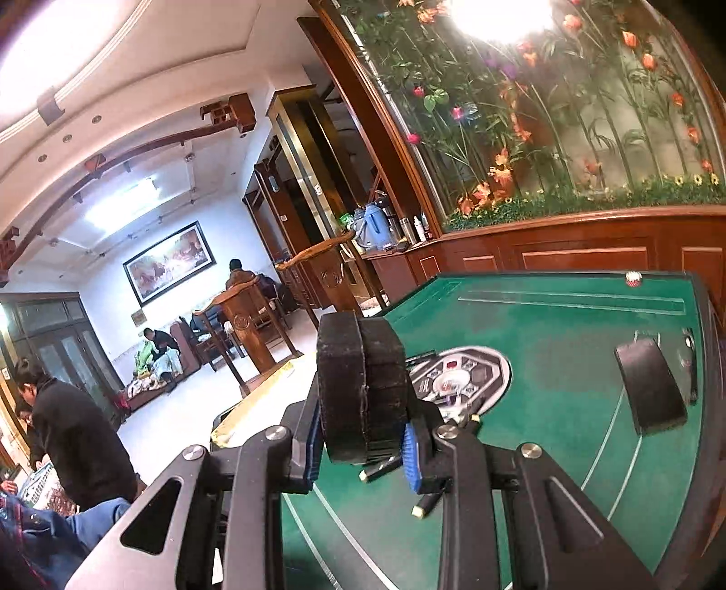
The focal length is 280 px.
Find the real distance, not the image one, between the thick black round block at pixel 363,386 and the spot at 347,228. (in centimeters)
About 230 cm, straight-line.

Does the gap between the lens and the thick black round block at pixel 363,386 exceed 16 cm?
No.

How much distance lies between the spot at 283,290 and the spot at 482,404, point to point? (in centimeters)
Roughly 456 cm.

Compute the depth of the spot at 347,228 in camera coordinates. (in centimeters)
228 cm.

